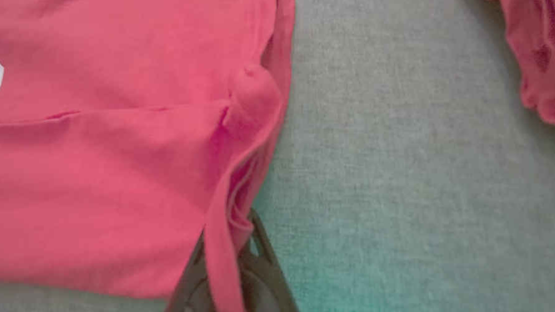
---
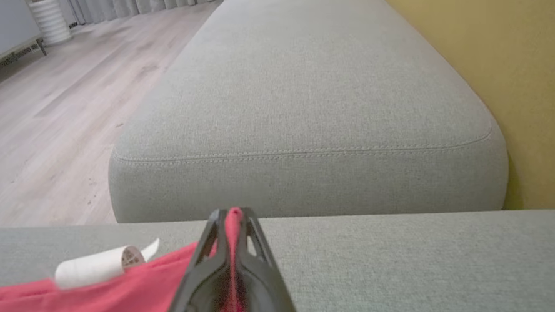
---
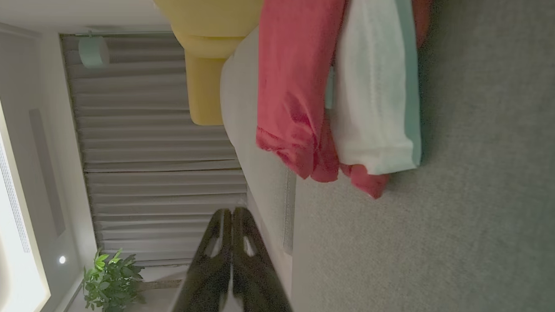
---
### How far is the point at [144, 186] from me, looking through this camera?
About 370.6 centimetres.

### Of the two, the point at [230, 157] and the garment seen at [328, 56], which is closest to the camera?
The garment seen at [328, 56].

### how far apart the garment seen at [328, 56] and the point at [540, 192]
About 12.2 centimetres.

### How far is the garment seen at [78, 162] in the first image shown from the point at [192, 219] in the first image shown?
About 5.4 centimetres.

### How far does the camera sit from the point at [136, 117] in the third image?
About 350.7 centimetres.

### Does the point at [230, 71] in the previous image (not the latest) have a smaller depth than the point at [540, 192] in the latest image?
No.

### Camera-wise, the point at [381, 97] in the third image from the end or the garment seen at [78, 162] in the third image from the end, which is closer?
The garment seen at [78, 162] in the third image from the end.

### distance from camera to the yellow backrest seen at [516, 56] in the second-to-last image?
About 44.9 centimetres.

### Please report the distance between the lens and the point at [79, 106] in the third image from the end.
About 12.7 centimetres.

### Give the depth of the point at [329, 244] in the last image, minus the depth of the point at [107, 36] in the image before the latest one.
-234.2 centimetres.

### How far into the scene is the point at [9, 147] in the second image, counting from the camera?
About 118.2 centimetres.

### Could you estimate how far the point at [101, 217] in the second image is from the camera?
About 79.0 centimetres.

